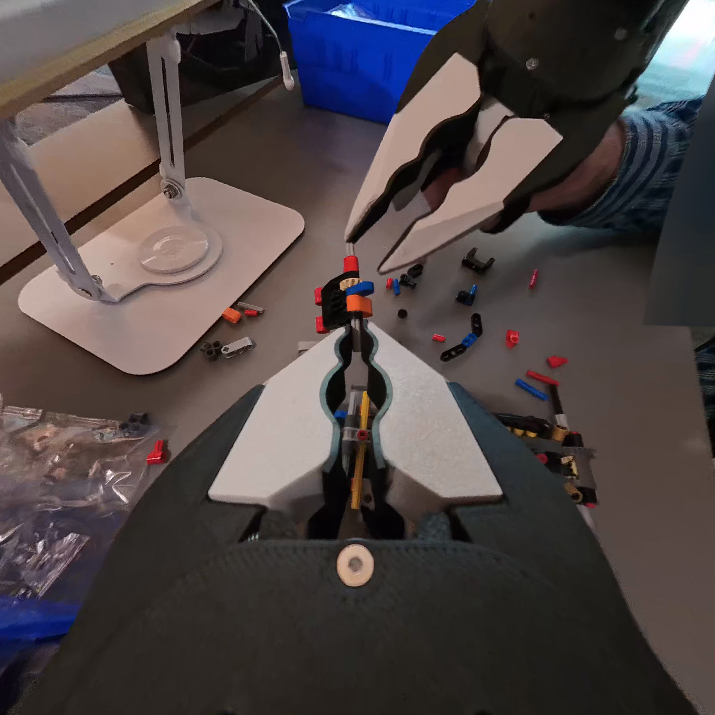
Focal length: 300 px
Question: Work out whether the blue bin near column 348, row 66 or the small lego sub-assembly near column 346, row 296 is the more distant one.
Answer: Looks like the blue bin.

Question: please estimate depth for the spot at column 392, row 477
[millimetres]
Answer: The spot at column 392, row 477 sits about 68mm away.

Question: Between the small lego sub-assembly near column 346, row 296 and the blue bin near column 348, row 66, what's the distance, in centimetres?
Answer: 43.1cm or so.

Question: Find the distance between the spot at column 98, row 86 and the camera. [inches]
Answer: It's about 77.2in away.

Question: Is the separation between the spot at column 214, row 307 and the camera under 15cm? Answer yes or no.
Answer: no

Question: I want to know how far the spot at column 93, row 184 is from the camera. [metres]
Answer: I'd say 0.344m.

